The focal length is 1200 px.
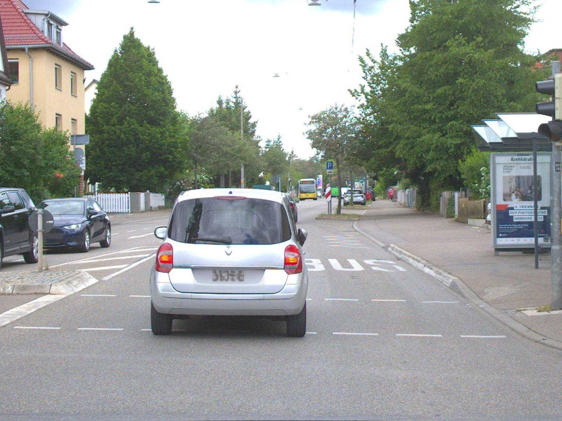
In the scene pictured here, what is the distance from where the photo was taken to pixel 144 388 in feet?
31.5

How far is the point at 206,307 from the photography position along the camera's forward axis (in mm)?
11804

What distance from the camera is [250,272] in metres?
11.9

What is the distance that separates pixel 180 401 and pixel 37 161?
42.8 meters

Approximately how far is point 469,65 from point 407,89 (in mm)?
6261

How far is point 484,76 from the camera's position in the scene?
178 feet

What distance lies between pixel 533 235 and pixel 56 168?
101 ft

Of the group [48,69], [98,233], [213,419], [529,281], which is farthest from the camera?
[48,69]

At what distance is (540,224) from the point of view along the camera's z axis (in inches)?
997

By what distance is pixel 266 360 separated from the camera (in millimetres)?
11191

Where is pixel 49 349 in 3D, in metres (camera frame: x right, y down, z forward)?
(-2.26, 1.36, 11.74)

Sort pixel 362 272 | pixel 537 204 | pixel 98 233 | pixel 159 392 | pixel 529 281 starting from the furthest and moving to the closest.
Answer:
pixel 98 233
pixel 537 204
pixel 362 272
pixel 529 281
pixel 159 392

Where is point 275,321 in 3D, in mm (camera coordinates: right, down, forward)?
(-55, 1100, 11938)

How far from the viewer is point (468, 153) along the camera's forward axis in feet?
185

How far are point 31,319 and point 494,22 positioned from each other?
1752 inches

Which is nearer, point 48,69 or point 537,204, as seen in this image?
point 537,204

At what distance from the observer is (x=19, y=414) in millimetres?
8358

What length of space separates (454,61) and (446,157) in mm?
4536

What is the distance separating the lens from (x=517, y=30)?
55528 mm

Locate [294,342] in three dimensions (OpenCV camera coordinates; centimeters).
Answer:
(14, 136, 1244)

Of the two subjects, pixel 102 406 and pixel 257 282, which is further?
pixel 257 282

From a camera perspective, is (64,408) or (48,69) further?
(48,69)

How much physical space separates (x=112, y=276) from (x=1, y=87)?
36.8 metres
